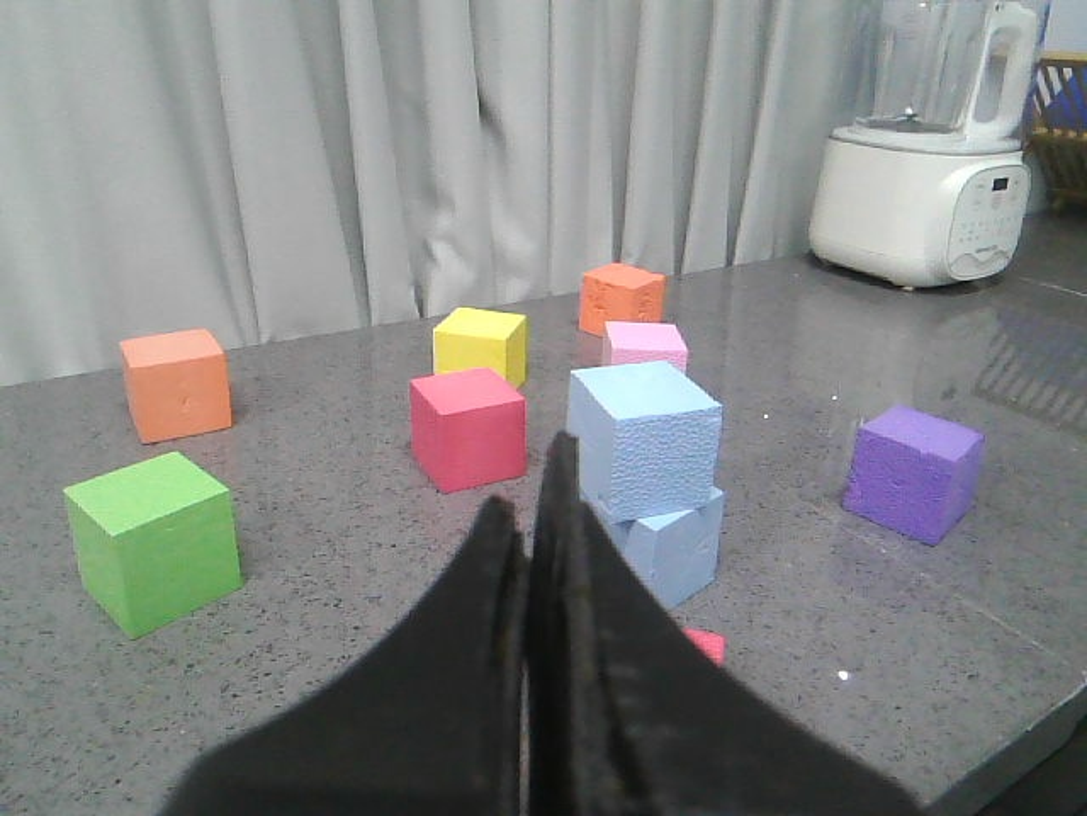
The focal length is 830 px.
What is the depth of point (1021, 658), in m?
0.431
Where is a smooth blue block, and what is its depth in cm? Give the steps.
Position in the image: (642, 424)
Edge pixels: (639, 364), (656, 515)
Span in the image = √((656 − 639)² + (515 − 364)²) = 152 px
True span ≈ 8.2 cm
Distance from the camera = focal length × true span ÷ span in the image = 830 × 8.2 ÷ 152 = 44.8 cm
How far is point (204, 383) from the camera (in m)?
0.608
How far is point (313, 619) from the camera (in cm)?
43.9
